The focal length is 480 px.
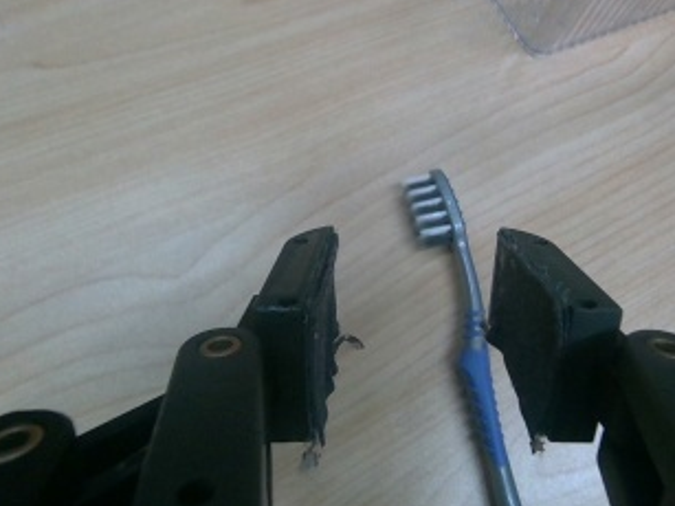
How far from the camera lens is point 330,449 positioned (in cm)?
15.8

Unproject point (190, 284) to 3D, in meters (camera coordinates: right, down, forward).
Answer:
(-0.052, 0.011, 0.174)

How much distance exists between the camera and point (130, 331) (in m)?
0.17

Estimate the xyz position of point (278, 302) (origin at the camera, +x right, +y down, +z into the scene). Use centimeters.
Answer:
(-1.0, 0.8, 7.9)

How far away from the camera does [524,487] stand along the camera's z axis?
0.15 m

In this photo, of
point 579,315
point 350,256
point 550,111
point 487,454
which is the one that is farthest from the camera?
point 550,111

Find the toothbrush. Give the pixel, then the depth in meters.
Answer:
(476, 353), 0.161 meters

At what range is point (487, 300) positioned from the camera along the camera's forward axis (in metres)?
0.17

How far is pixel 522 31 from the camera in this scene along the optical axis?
207mm

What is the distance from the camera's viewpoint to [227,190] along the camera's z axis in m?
0.19

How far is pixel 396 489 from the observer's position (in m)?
0.15

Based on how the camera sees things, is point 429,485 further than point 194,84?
No

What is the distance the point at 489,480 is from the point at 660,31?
216 mm

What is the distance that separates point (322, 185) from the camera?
18.7 cm

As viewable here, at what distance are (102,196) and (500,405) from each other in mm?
164

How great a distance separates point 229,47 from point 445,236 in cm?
12.2

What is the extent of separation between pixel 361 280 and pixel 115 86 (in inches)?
5.04

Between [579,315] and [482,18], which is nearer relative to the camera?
[579,315]
